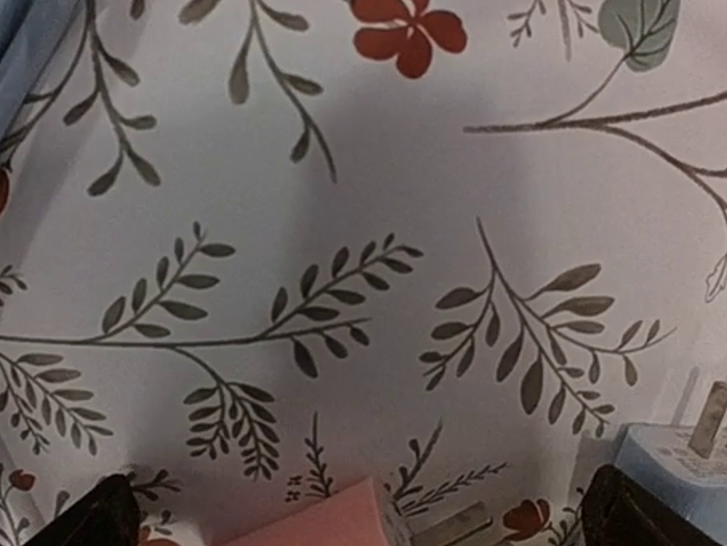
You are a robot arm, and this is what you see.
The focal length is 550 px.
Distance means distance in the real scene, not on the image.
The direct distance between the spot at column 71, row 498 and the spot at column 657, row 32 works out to 15.2 centimetres.
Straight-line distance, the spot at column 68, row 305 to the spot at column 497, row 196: 7.9 centimetres.
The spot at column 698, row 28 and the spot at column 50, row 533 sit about 15.0 centimetres from each other.
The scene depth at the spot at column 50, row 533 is 7.1 centimetres.
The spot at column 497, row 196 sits 9.2 centimetres from the camera.
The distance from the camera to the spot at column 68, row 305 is 8.9 centimetres.
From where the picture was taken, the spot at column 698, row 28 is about 8.9 centimetres away.
